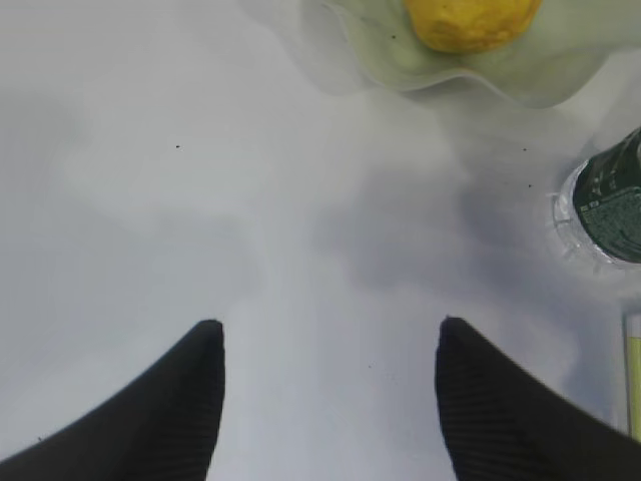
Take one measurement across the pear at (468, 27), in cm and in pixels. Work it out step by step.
Real size ≈ 6.1 cm
Endpoints: (412, 27), (527, 27)
Apparent size = 527 − 412 = 115 px
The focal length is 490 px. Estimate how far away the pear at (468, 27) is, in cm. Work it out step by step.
Depth = focal length × real size ÷ apparent size = 490 × 6.1 ÷ 115 = 26.0 cm
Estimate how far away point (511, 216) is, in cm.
26.9
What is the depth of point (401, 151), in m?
0.278
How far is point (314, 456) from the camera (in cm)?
24.0
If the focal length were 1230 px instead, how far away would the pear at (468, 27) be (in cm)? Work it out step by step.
Depth = focal length × real size ÷ apparent size = 1230 × 6.1 ÷ 115 = 65.2 cm
